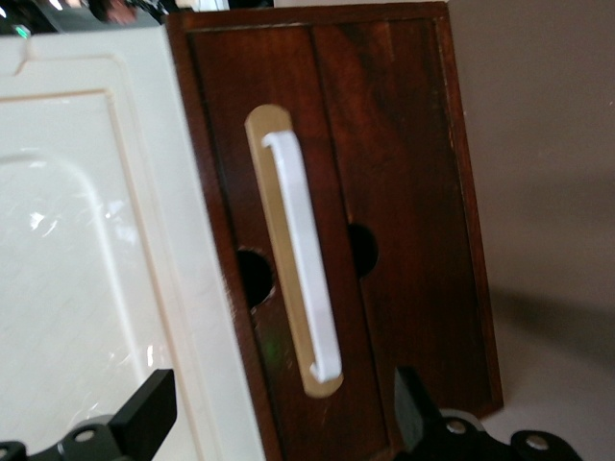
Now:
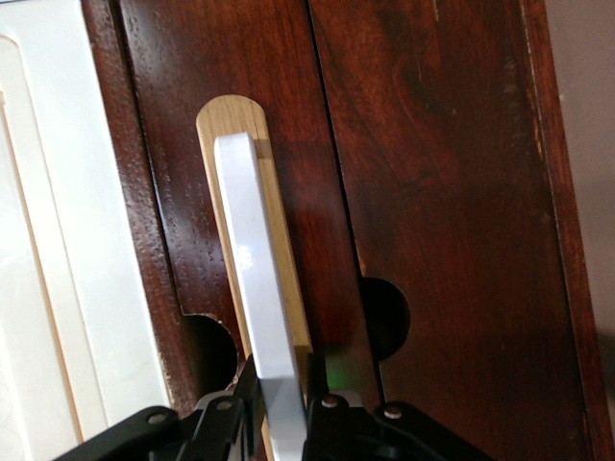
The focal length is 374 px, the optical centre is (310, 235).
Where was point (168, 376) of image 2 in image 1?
[229, 291]
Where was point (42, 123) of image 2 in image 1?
[139, 119]
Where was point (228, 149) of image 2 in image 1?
[281, 140]
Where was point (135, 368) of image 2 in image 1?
[203, 287]
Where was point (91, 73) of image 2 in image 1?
[174, 86]
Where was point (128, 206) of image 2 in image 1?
[200, 176]
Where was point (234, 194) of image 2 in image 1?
[286, 167]
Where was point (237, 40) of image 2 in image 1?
[272, 69]
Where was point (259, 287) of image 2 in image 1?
[300, 223]
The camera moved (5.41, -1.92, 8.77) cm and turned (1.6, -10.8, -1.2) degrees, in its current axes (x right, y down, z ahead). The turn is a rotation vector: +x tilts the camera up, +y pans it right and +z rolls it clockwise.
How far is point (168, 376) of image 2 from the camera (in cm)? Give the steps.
Same point in image 1: (229, 291)
Lens distortion: small
Without the rotation = (229, 291) rotated by (-1.6, 10.8, 1.2) degrees = (299, 299)
Shift in x = 299 − 168 = 131 px
Pixels from centre = 299 − 310 = -11 px
Depth = (focal length × move right − pixels from centre × move ahead) ÷ shift = (374 × 5.41 − (-11) × 8.77) ÷ 131 = (2023.34 − (-96.47)) ÷ 131 = 2119.81 ÷ 131 = 16.2 cm
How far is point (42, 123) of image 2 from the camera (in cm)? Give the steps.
Same point in image 1: (139, 119)
Lens distortion: small
Without the rotation = (139, 119) rotated by (-1.6, 10.8, 1.2) degrees = (221, 135)
Shift in x = 221 − 42 = 179 px
Pixels from centre = 221 − 310 = -89 px
Depth = (focal length × move right − pixels from centre × move ahead) ÷ shift = (374 × 5.41 − (-89) × 8.77) ÷ 179 = (2023.34 − (-780.53)) ÷ 179 = 2803.87 ÷ 179 = 15.7 cm
